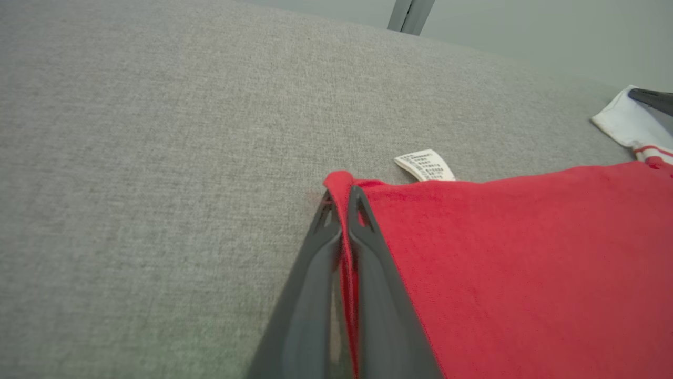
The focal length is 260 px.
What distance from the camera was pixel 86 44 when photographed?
0.15 metres

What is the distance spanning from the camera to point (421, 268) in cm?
10.4

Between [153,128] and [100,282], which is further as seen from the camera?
[153,128]

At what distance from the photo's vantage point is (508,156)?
15.7 centimetres

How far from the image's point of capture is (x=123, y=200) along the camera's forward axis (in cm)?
9.8

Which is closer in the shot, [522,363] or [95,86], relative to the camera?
[522,363]

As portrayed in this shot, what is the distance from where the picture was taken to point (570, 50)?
588mm

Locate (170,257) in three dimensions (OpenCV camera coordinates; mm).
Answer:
(-60, 28, 90)

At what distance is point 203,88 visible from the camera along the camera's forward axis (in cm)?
14.1

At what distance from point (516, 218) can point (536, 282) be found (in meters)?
0.03

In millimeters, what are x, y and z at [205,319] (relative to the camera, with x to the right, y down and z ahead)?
(-44, 46, 82)

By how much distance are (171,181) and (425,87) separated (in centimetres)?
17.0

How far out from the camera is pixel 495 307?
10.1cm

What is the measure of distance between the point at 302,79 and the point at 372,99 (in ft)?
0.15

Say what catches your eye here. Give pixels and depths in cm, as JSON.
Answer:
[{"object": "garment", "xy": [526, 253], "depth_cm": 11.8}]

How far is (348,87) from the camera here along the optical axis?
0.544ft

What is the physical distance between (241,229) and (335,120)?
7.9 cm

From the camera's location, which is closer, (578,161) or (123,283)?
(123,283)
